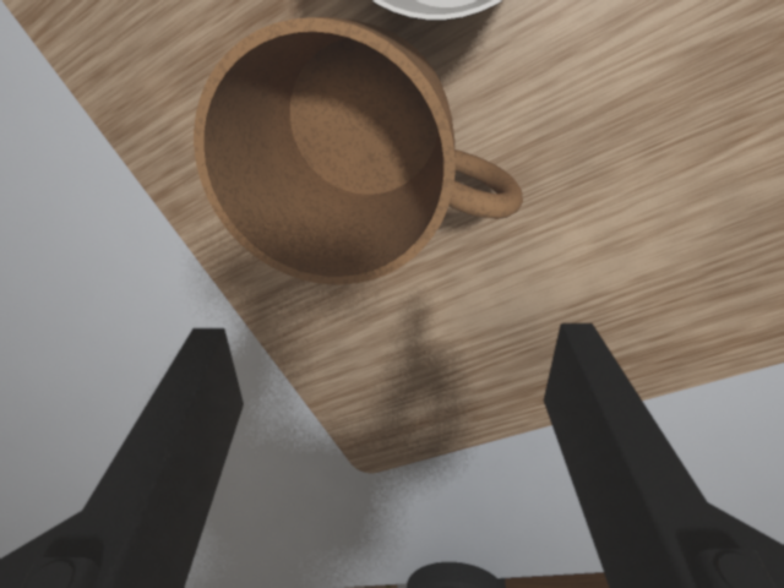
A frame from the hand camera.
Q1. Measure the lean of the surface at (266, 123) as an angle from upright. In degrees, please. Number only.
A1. 5

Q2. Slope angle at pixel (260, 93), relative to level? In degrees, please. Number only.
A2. 86

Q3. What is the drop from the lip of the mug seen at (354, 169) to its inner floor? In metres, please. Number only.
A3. 0.087

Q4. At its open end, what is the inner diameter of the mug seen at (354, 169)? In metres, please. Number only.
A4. 0.088

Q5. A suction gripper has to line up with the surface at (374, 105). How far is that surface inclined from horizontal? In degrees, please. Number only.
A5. 0

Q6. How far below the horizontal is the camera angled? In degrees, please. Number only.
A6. 59

